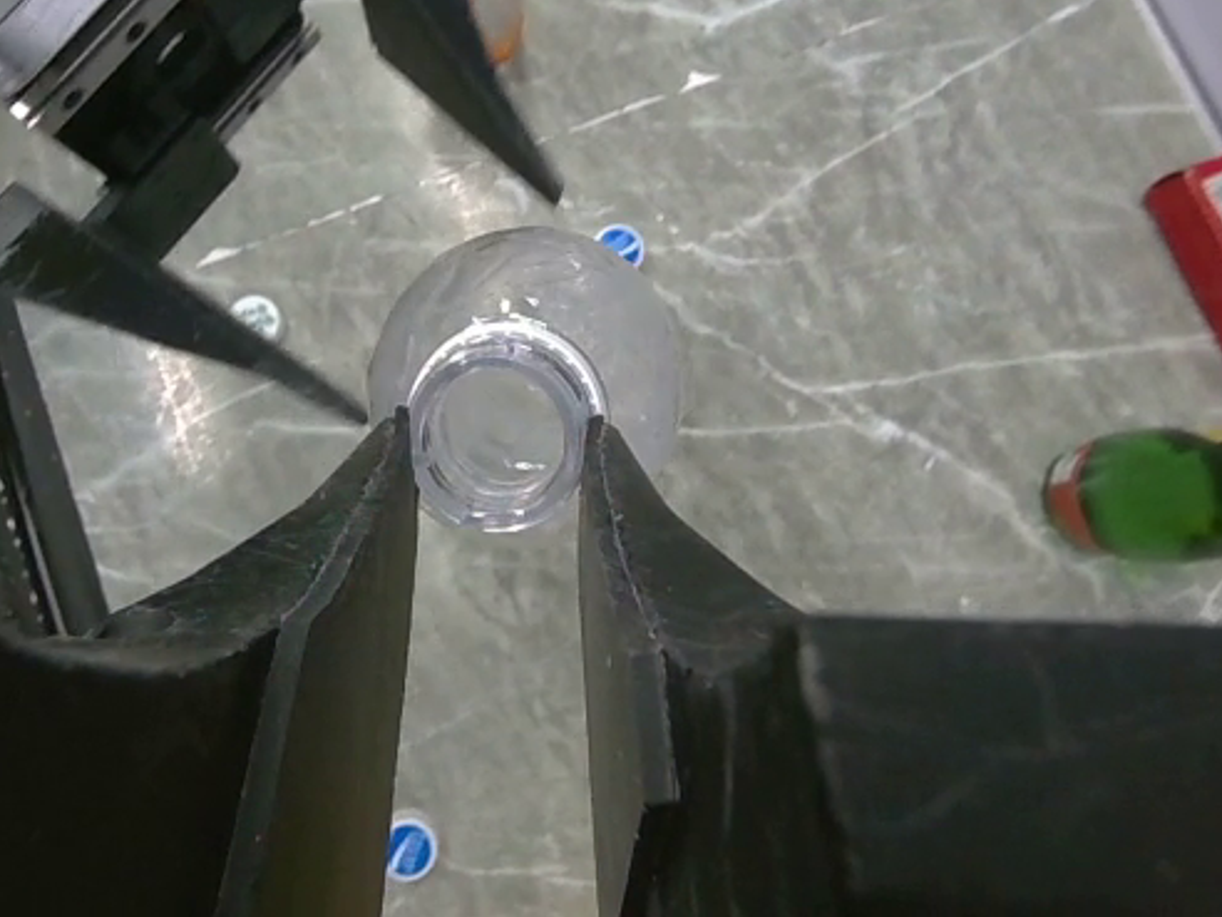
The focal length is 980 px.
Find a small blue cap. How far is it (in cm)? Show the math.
Pixel: (411, 841)
Edges: (413, 816), (413, 880)
Apparent size = 880 − 816 = 64 px
Actual size ≈ 3.2 cm
Distance from the camera = focal length × actual size / apparent size = 980 × 3.2 / 64 = 49.0 cm
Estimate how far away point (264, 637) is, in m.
0.069
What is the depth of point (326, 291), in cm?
55.5
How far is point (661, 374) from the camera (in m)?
0.174
